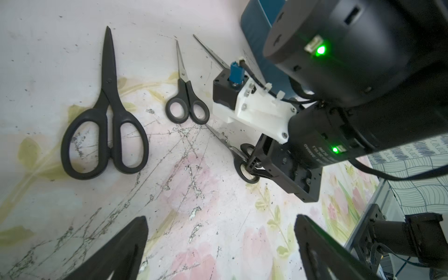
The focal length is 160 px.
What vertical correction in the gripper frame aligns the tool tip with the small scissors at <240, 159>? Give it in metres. 0.055 down
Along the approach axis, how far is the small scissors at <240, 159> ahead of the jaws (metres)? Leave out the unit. 0.143
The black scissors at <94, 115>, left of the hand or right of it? left
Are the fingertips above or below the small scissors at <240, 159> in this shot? below
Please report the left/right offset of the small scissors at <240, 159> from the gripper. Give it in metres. 0.031 right
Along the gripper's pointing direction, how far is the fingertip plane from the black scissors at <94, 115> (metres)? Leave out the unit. 0.087
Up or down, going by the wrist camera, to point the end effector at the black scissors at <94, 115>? up
